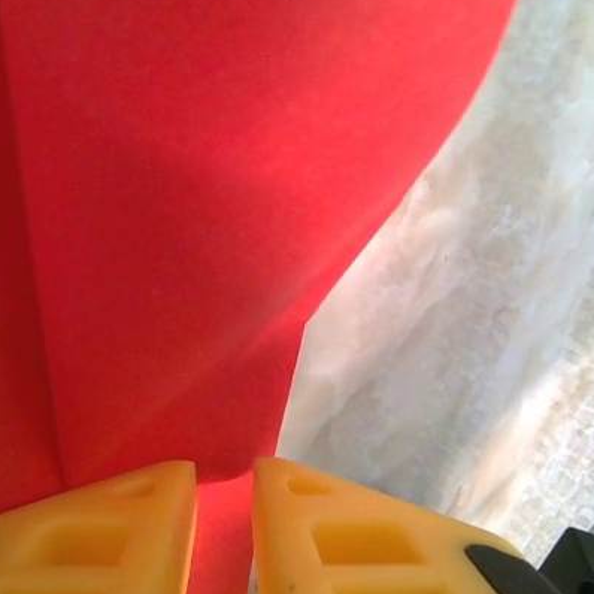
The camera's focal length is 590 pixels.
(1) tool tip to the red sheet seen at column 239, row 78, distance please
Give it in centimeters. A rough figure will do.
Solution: 6
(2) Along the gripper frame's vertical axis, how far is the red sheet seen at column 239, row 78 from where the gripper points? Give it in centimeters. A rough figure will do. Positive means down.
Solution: -6
